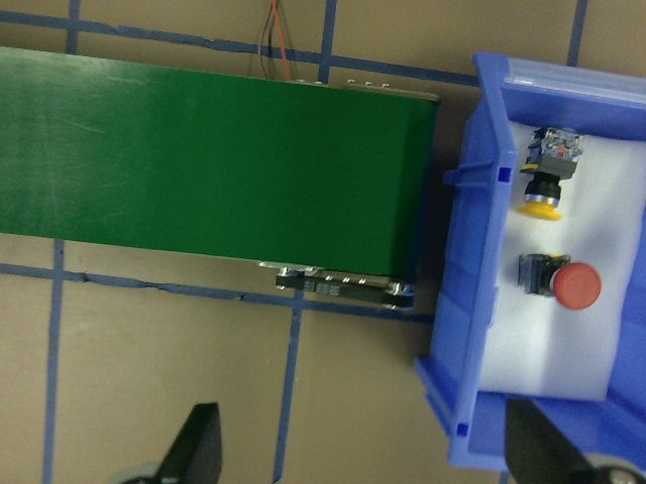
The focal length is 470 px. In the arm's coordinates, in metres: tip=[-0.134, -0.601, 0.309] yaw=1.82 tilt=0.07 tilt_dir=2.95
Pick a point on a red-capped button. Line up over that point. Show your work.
Red-capped button: at (577, 281)
Spot straight below the gripper: (331, 294)
Gap right in the image: about 0.191 m
Gap up in the image: about 0.012 m
Image right, in the arm's axes = (cos(yaw), sin(yaw)) = (cos(1.82), sin(1.82)) = (-0.247, 0.969)
Image up, in the arm's axes = (-sin(yaw), cos(yaw)) = (-0.969, -0.247)
Move = gap right * image right + gap up * image up = 0.191 * (-0.247, 0.969) + 0.012 * (-0.969, -0.247) = (-0.059, 0.182) m
Goal = tip + move = (-0.134, -0.601) + (-0.059, 0.182) = (-0.193, -0.419) m
Length of the move = sqrt((-0.059)^2 + 0.182^2) = 0.191 m
Already lined up (within 0.02 m)? 0.191 >= 0.02, so no
